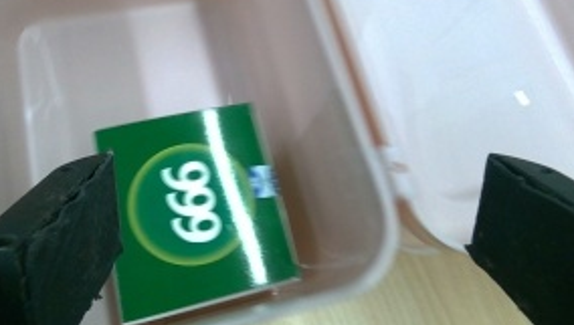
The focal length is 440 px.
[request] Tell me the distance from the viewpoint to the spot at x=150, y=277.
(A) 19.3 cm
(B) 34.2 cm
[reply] A
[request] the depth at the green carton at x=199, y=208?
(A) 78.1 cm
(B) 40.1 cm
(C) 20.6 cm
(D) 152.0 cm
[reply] C
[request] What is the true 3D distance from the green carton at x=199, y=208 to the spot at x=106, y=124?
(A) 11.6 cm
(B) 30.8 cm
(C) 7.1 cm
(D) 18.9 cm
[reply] A
